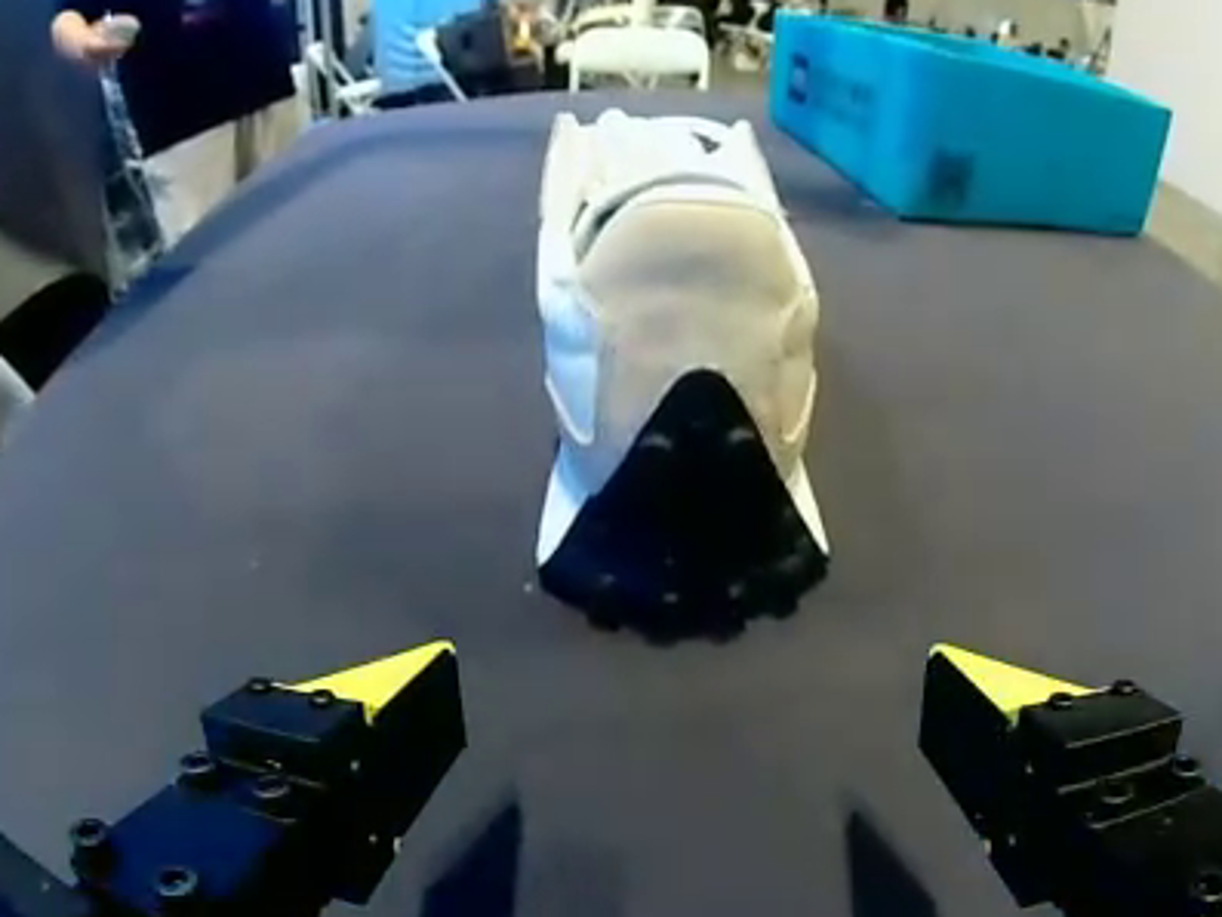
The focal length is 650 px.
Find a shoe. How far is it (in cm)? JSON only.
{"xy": [675, 293], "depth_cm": 14.8}
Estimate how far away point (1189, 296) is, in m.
0.432
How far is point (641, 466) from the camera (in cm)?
15.9
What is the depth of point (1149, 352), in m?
0.345
